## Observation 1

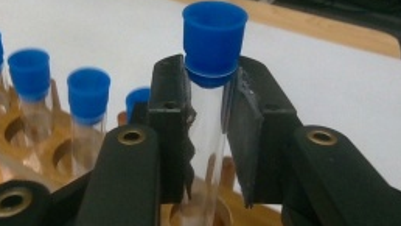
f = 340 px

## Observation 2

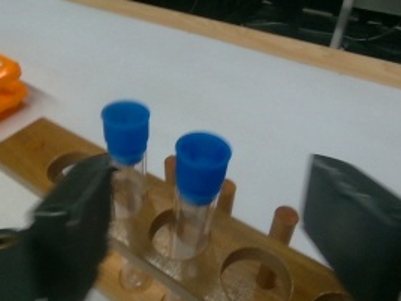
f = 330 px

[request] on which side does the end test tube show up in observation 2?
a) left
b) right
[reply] a
